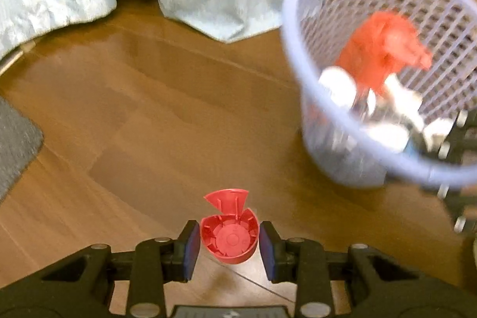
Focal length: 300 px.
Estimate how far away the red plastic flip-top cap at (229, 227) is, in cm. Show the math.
Physical size ~ 4.1 cm
Opposite edges: (229, 189), (229, 263)
Size in the image = 263 - 189 = 74 px
Distance = focal length * physical size / size in the image = 300 * 4.1 / 74 = 16.6 cm
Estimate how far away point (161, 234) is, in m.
0.305
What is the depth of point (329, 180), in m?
0.343
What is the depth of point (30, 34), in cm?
41.6
